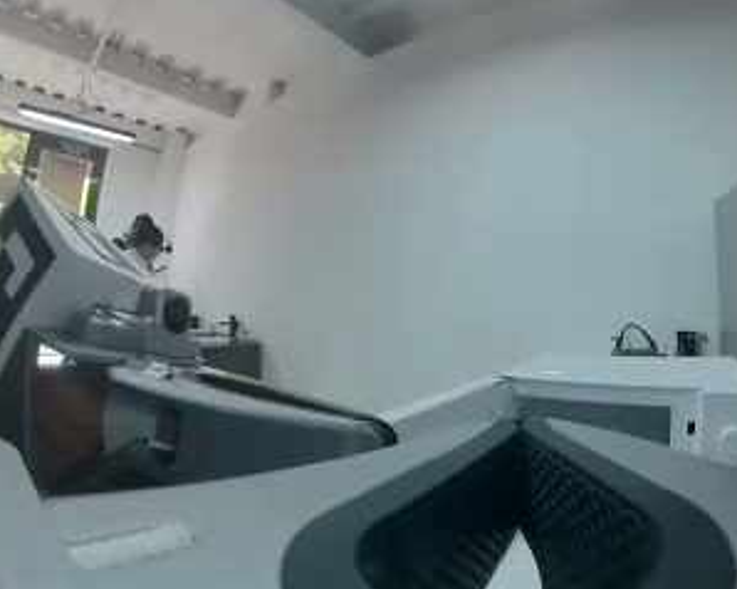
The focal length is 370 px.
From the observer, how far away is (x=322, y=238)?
2579 millimetres

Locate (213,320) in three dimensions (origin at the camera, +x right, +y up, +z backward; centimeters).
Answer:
(-143.3, -25.1, -370.2)

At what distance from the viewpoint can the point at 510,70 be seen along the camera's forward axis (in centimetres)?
161.8

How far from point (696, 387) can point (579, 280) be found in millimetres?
1058

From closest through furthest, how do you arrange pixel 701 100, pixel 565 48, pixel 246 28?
pixel 701 100 < pixel 565 48 < pixel 246 28

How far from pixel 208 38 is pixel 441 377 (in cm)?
298.0

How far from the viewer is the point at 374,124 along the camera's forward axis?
229.3 cm

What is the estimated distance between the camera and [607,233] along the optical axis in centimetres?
129.2

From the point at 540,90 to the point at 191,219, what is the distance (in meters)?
3.905

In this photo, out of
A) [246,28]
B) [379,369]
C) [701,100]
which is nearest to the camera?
[701,100]

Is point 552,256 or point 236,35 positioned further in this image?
point 236,35

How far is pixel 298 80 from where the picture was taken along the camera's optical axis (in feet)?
9.860

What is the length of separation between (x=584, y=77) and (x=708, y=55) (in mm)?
590

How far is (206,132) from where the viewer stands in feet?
14.066

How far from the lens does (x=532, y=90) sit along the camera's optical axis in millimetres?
1528

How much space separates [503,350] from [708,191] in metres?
1.144

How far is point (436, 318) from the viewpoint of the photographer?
1919 millimetres

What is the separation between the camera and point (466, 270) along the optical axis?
5.877ft

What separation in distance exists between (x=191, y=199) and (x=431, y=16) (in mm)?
3354

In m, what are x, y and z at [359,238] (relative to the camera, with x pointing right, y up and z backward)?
(-0.058, 0.330, -2.327)

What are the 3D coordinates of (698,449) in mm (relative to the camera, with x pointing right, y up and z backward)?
(458, -260, -397)

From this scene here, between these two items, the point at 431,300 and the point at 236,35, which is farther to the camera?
the point at 236,35

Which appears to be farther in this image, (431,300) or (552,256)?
(431,300)
